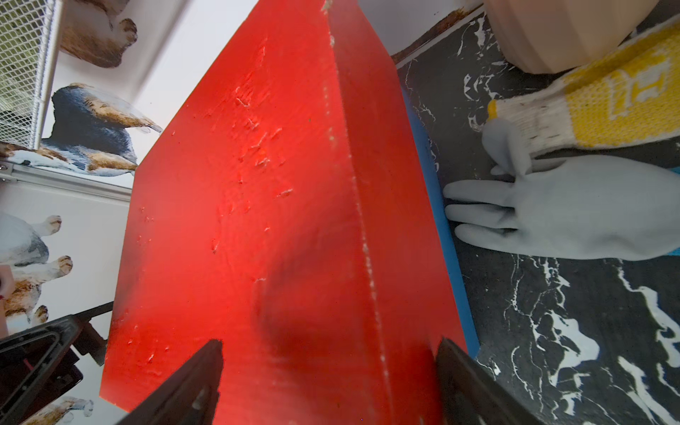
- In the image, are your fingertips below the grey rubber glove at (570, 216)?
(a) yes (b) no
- (a)
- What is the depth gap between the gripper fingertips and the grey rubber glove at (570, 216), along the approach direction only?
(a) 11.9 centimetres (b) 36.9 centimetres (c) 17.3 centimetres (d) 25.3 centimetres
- (a)
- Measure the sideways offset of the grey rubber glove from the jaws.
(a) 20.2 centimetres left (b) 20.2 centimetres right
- (b)
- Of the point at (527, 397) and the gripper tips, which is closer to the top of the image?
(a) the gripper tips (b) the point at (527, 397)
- (a)
